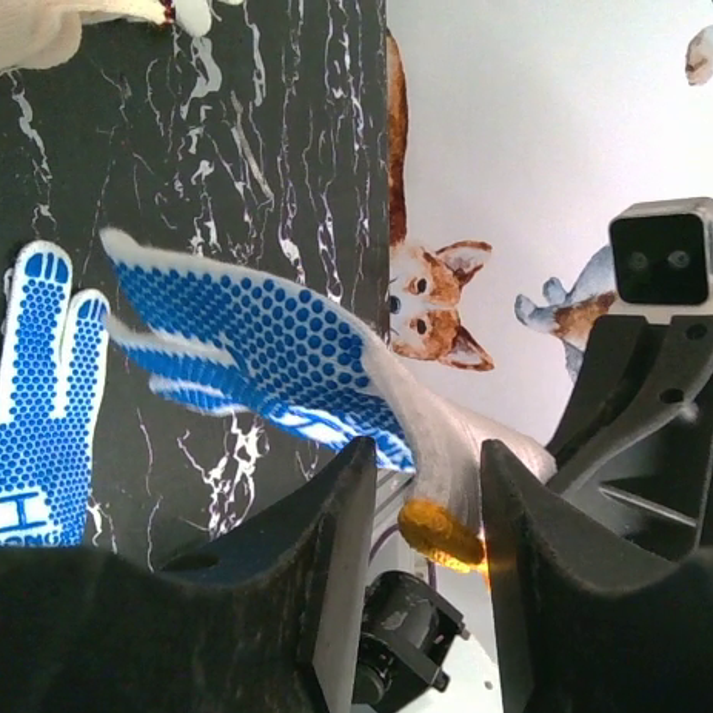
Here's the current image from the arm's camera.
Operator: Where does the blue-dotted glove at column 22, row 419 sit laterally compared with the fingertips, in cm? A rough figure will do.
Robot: left 19 centimetres
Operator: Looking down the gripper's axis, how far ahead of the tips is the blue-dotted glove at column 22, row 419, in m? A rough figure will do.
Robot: about 0.08 metres
